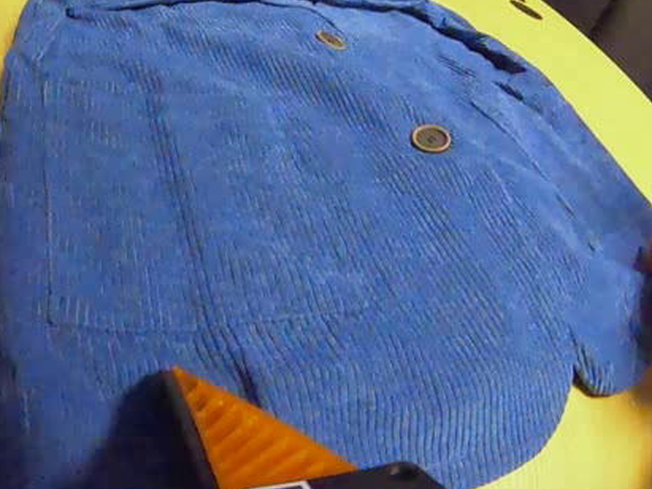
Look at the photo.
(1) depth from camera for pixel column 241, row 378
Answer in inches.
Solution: 6 inches
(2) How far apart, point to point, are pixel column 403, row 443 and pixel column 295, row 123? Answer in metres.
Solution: 0.17 metres
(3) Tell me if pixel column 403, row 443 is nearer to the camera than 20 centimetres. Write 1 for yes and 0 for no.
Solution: 1
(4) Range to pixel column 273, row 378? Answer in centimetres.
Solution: 16 centimetres
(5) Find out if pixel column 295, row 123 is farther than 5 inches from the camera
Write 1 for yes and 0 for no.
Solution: 1
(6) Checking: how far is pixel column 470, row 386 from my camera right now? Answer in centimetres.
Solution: 18 centimetres
